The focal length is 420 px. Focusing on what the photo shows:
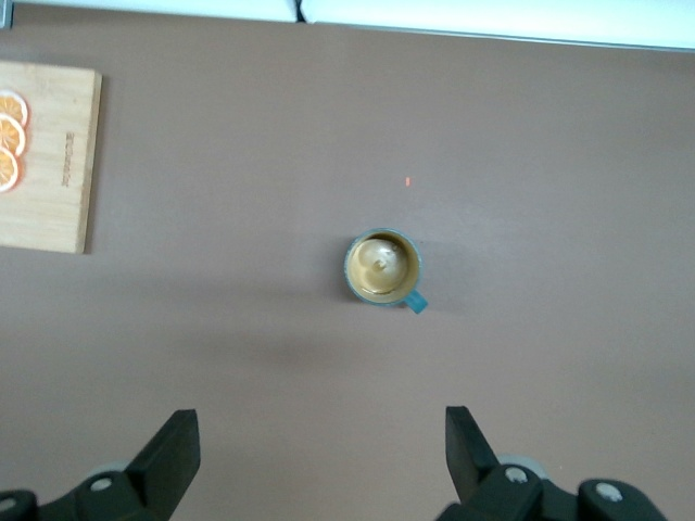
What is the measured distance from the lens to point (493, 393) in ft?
1.751

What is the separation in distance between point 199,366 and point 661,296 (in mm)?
599

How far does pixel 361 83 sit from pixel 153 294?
1.267ft

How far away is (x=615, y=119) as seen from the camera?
1.734 ft

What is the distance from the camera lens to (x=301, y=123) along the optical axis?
1.781 feet

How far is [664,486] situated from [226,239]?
0.639 m

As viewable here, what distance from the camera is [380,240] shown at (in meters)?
0.534

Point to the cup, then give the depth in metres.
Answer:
[381, 268], 0.535 metres

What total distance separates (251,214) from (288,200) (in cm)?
5.1

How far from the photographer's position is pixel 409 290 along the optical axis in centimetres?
49.7

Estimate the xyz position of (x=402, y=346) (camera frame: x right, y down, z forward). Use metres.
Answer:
(0.067, 0.108, 0.538)

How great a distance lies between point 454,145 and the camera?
536 millimetres

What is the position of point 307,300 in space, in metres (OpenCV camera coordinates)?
(-0.054, 0.049, 0.543)

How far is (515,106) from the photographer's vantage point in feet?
1.749

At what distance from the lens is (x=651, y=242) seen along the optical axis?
0.527 metres
